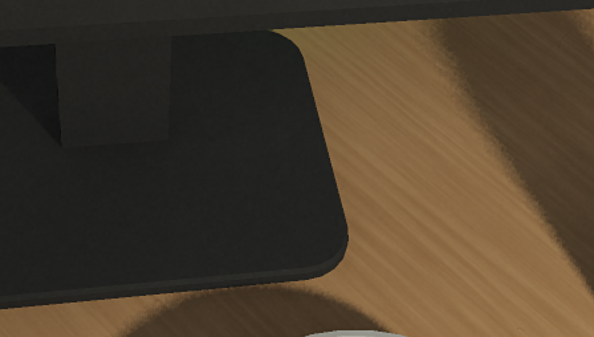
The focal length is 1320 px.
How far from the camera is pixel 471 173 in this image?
2.304 feet

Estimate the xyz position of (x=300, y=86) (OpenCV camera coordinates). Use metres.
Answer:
(0.002, -0.044, 0.717)

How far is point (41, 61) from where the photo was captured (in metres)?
0.711

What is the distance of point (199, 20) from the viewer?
0.609m

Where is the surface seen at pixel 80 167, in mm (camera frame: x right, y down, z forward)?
(-110, 0, 666)

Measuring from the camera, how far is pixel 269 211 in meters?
0.660

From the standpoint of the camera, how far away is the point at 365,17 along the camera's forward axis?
2.062 ft

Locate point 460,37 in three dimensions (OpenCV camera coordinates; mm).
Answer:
(95, -76, 769)

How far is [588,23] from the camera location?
78.7cm

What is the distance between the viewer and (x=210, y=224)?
0.651 metres

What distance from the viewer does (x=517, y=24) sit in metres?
0.781

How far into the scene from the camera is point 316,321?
63.2 centimetres
